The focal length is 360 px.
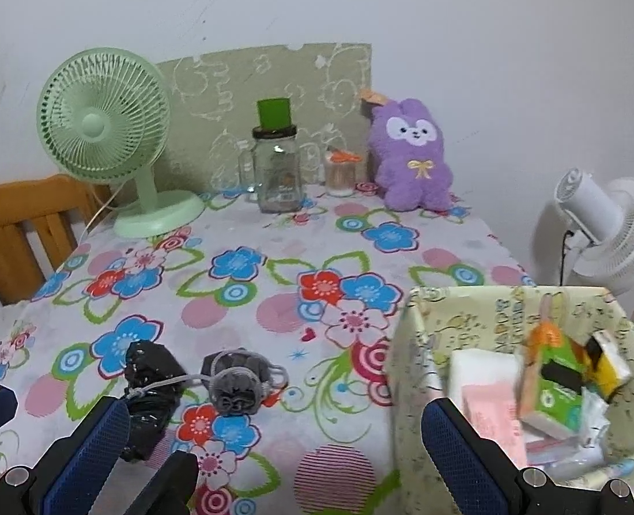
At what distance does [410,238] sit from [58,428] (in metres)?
0.489

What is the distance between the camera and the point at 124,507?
17.8 cm

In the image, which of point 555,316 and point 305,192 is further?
point 305,192

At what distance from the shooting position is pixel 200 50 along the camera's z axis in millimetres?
554

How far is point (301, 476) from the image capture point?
0.213 meters

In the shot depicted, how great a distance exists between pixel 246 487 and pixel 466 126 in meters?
0.719

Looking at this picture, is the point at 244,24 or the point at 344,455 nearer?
the point at 344,455

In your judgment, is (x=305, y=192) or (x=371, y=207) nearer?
(x=371, y=207)

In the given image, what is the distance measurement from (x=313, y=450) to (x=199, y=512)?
0.095 metres

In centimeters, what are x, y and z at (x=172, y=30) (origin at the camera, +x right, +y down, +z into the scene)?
(-25.0, -43.5, 52.5)

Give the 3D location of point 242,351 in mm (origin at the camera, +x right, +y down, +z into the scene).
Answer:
(-58, 74, 270)

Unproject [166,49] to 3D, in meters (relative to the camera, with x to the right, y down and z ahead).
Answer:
(-0.264, -0.403, 0.545)

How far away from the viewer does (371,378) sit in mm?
290

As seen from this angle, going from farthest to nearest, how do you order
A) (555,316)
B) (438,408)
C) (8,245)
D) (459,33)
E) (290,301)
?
(8,245) → (459,33) → (290,301) → (555,316) → (438,408)

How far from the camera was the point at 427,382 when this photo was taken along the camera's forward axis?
0.549 feet

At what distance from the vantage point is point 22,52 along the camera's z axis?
0.471 meters

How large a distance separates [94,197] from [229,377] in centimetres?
60.0

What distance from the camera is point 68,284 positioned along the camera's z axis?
42.8cm

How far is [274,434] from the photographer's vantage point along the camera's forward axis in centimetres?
24.3

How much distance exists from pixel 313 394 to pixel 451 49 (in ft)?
2.161

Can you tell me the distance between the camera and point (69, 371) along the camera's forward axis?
288 millimetres

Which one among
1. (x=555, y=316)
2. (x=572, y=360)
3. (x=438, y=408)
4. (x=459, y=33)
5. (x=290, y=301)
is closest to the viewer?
(x=438, y=408)

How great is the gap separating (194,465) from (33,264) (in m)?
0.941
